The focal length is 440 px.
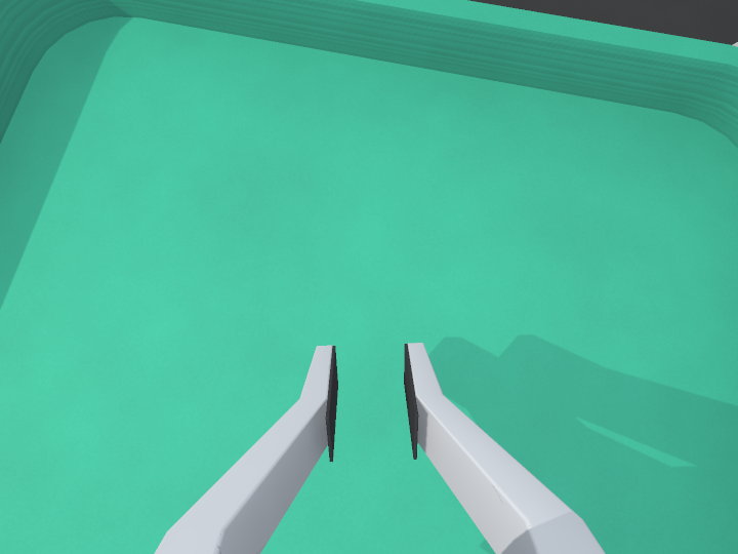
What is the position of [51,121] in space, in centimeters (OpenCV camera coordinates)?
(-11.6, -5.7, 16.0)

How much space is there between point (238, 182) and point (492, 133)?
93mm

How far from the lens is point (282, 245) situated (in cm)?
14.9

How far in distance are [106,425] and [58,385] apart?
0.067 ft

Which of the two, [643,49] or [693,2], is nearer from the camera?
[643,49]

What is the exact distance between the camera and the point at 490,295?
145mm

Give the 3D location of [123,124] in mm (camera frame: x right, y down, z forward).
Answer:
(-89, -55, 160)

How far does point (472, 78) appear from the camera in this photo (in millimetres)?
164

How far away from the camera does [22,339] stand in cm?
14.1

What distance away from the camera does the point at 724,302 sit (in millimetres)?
144

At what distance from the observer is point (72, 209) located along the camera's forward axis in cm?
15.2

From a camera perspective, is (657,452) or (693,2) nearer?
(657,452)

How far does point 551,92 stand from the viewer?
163 millimetres

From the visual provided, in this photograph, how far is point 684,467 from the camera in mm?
132

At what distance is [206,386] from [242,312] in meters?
0.025

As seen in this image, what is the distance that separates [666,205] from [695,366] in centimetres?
5.5

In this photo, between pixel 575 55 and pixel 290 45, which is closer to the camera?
pixel 575 55
